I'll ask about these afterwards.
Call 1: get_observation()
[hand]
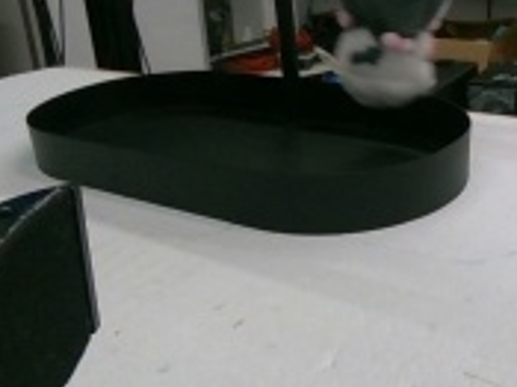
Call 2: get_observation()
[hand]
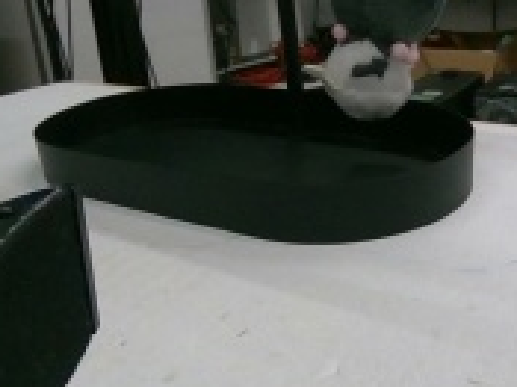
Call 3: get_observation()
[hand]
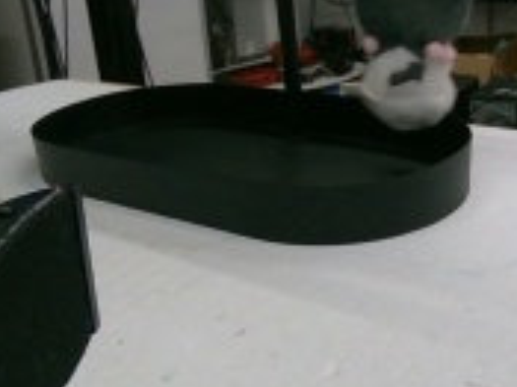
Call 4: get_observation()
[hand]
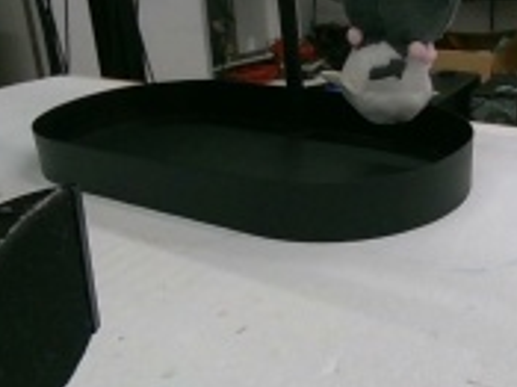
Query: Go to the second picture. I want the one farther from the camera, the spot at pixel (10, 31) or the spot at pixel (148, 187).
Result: Looks like the spot at pixel (10, 31).
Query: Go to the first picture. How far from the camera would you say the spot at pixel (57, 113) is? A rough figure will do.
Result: Close to 469 millimetres.
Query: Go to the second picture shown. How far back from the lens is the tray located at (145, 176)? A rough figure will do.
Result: About 344 millimetres from the camera.
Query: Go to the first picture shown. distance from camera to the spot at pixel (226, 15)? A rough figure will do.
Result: The camera is 2985 millimetres from the spot at pixel (226, 15).
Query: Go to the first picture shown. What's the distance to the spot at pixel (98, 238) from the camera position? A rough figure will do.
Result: Roughly 318 millimetres.
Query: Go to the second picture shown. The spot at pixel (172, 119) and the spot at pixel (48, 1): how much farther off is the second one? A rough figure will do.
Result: 1325 millimetres farther.
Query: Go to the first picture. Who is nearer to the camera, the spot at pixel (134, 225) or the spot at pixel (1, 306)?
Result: The spot at pixel (1, 306), I think.
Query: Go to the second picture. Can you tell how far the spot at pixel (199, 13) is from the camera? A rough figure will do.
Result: Close to 2658 millimetres.
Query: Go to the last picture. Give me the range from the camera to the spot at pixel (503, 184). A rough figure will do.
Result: Maybe 340 millimetres.
